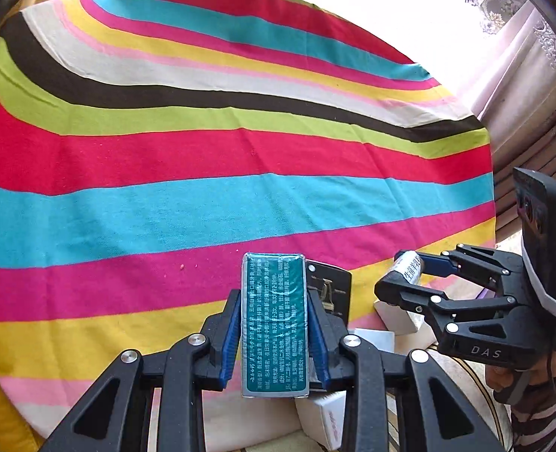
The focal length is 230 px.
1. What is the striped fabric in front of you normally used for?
Covering a surface, such as a table
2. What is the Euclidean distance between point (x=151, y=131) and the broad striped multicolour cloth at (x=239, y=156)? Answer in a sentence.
I get 0.099m.
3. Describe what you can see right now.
My black gripper jaws are around an upright teal box covered in small pale print, with a brightly striped cloth behind it, several small boxes nearby, and another black gripper with a person's hand near it on the right.
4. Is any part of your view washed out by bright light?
Yes, the area near the top right is very bright and washed out.
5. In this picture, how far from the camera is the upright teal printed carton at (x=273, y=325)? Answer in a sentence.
It's roughly 0.094m from the lens.
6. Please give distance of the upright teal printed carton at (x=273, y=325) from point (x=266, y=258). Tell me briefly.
approx 0.031m
